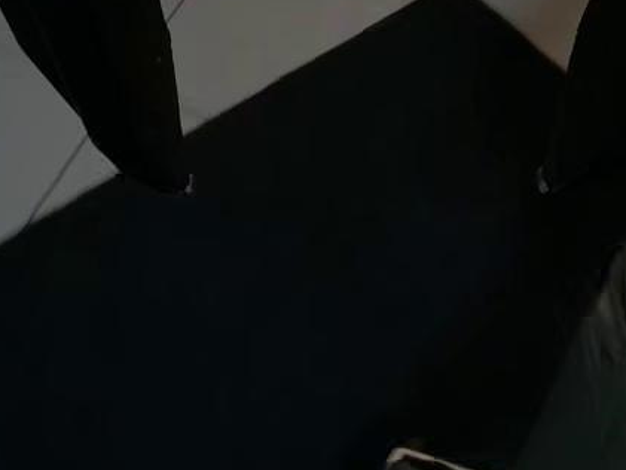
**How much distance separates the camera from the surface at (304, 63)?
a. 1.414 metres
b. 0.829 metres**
b.

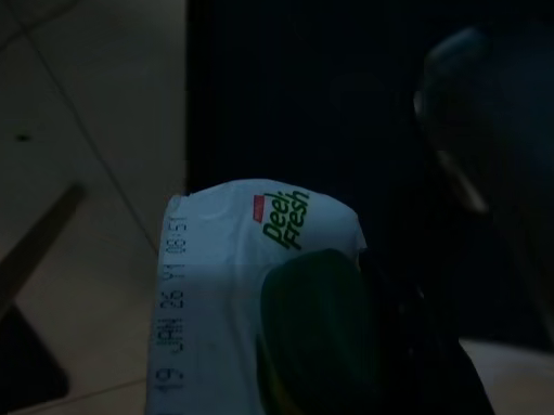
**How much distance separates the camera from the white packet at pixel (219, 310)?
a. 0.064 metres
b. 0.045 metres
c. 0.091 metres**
c.

